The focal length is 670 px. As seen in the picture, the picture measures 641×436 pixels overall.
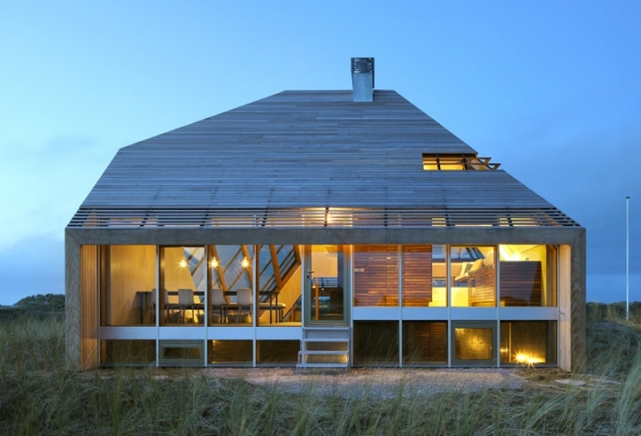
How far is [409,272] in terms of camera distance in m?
12.4

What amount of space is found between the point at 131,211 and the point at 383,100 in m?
6.49

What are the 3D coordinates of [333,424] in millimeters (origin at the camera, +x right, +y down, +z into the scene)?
(136, 2254, 7340)

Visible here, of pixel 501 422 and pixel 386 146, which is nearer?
pixel 501 422

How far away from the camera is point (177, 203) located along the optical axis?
1284cm

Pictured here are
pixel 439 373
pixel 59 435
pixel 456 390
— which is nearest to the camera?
pixel 59 435

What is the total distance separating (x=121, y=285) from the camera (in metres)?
13.0

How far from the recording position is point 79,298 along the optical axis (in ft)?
39.1

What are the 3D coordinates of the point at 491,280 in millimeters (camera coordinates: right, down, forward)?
(3157, 1165, 12461)

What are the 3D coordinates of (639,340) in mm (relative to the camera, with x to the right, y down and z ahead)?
(7061, 2720, 14914)

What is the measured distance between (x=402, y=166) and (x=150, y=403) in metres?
7.48

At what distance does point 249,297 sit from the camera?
12.7m

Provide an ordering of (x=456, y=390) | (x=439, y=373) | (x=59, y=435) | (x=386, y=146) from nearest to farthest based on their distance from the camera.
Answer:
(x=59, y=435), (x=456, y=390), (x=439, y=373), (x=386, y=146)

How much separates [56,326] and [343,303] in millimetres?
8599

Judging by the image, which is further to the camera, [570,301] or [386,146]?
[386,146]

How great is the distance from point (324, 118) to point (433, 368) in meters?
6.09

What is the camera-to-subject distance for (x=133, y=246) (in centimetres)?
1314

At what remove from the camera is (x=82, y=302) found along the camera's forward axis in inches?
474

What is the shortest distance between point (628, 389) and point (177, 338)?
25.4 ft

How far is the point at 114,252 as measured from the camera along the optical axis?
42.4ft

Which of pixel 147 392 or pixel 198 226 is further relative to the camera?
pixel 198 226

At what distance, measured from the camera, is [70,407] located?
25.6 feet

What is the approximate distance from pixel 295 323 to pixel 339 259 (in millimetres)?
1452
